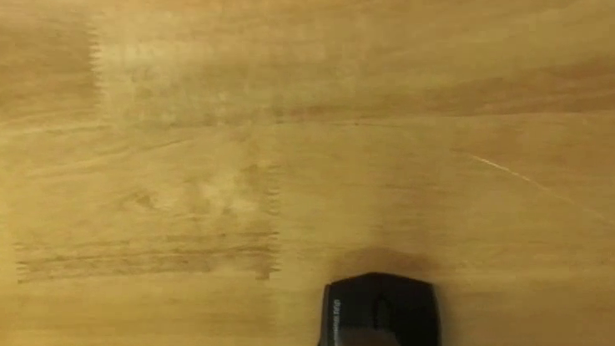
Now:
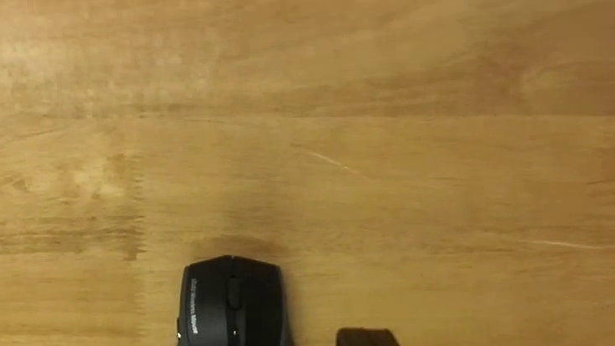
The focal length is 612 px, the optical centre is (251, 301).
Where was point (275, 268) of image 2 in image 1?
[428, 287]
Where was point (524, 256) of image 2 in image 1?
out of view
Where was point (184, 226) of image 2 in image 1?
[324, 242]
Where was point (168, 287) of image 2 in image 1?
[304, 308]
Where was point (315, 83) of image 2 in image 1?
[484, 75]
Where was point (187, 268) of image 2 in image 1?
[327, 288]
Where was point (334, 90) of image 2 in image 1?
[506, 83]
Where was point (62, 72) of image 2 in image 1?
[190, 73]
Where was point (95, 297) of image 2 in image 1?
[224, 320]
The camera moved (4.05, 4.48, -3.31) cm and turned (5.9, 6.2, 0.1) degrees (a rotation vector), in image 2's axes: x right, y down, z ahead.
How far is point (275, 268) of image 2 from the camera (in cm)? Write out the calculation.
Same point in image 1: (428, 287)
Lens distortion: small
Without the rotation = (428, 287) rotated by (-5.9, -6.2, -0.1) degrees = (359, 350)
Shift in x = 359 - 275 = 84 px
Pixels from centre = 359 - 251 = 108 px
Depth = (focal length * move right - pixels from centre * move ahead) / shift = (612 * 4.05 - 108 * (-3.31)) / 84 = (2478.6 - (-357.48)) / 84 = 2836.08 / 84 = 33.8 cm
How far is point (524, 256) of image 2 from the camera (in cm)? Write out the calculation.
Same point in image 1: out of view, so can't triangulate
Depth: about 36.0 cm
